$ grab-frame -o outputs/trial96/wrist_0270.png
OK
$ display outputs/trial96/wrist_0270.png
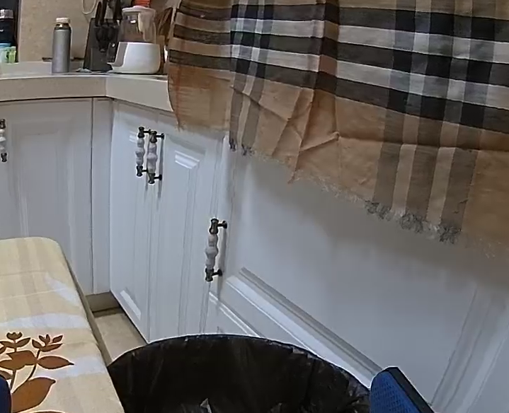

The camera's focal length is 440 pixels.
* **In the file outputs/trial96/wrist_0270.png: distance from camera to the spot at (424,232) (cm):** 40.2
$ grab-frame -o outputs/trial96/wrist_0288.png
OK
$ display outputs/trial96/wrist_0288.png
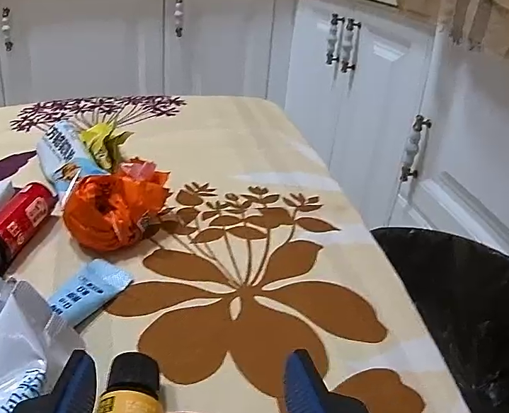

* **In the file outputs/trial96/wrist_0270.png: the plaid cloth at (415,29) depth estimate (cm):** 37.2
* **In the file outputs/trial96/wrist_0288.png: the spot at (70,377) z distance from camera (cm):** 9.2
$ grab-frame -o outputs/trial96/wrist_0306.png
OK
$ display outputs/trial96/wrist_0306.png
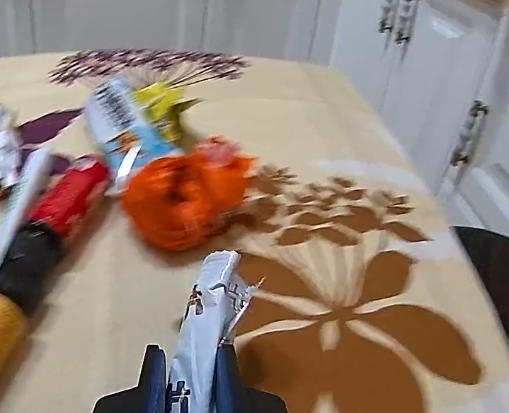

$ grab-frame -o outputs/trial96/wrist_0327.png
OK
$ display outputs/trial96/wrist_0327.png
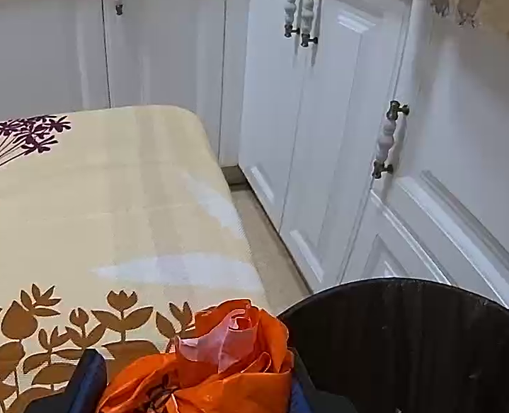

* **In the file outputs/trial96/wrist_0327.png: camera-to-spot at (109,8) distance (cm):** 89.9
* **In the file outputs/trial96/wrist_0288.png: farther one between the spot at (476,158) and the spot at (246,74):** spot at (246,74)
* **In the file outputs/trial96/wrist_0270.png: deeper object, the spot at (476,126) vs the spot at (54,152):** spot at (54,152)
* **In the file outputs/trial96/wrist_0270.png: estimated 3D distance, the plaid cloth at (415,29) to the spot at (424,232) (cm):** 19.3
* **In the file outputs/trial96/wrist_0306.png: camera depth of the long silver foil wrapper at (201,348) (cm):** 11.4
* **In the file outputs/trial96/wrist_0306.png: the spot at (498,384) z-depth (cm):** 15.8
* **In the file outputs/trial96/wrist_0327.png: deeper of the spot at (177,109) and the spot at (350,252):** spot at (350,252)
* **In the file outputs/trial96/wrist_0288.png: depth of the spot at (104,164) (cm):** 27.4
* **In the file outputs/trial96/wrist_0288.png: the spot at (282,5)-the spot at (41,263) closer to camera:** spot at (41,263)
